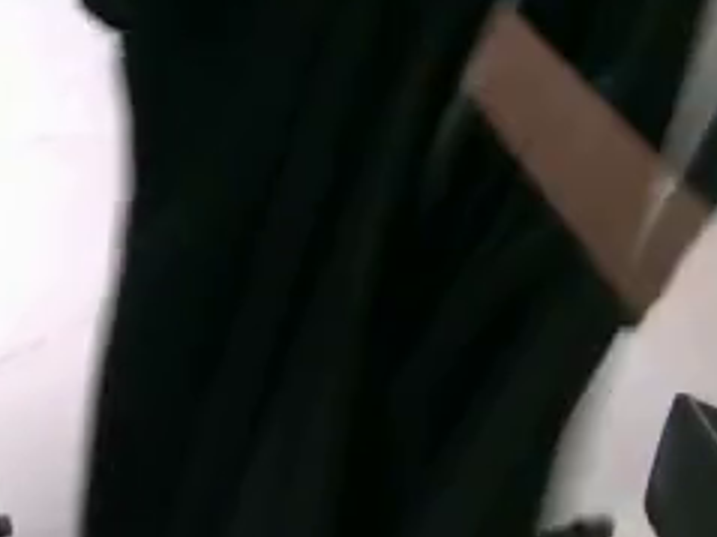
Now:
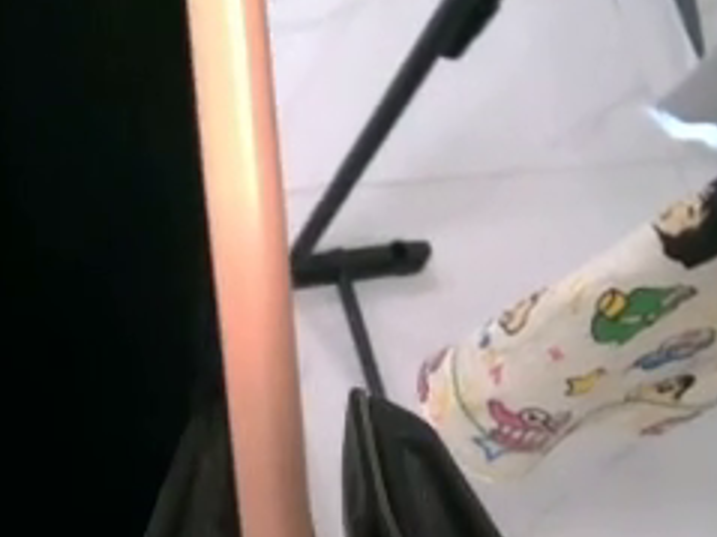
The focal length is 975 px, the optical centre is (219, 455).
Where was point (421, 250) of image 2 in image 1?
[603, 524]
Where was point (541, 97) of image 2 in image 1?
[698, 381]
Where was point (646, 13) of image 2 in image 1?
out of view
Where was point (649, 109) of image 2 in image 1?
out of view
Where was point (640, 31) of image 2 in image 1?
out of view
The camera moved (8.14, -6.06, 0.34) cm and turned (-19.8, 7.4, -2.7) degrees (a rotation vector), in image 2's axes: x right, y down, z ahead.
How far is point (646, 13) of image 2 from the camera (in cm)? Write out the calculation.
Match in image 1: out of view, so can't triangulate
Estimated depth: about 152.8 cm
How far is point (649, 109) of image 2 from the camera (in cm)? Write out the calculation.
Match in image 1: out of view, so can't triangulate
Estimated depth: about 147.9 cm
